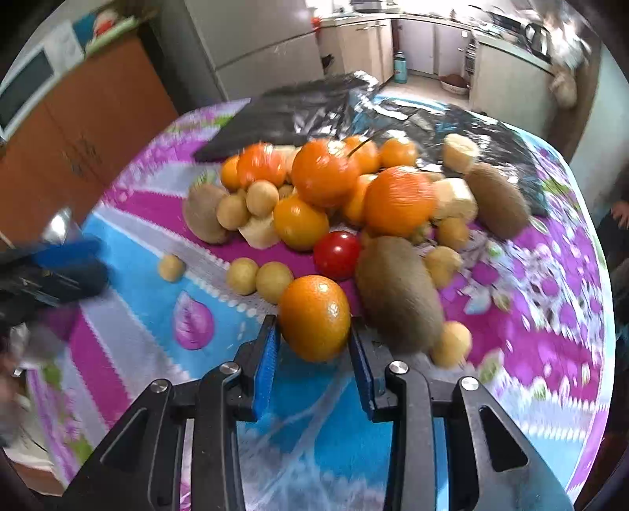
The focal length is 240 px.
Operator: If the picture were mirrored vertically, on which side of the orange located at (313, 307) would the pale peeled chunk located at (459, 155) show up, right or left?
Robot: right
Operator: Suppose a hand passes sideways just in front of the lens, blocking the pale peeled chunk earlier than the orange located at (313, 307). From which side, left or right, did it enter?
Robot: right
